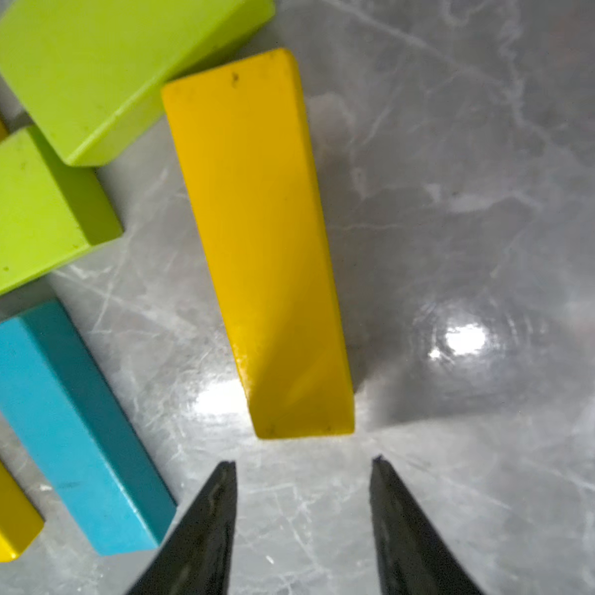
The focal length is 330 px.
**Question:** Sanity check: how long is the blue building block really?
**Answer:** About 8.9 cm.

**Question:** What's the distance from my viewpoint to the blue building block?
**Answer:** About 10.3 cm.

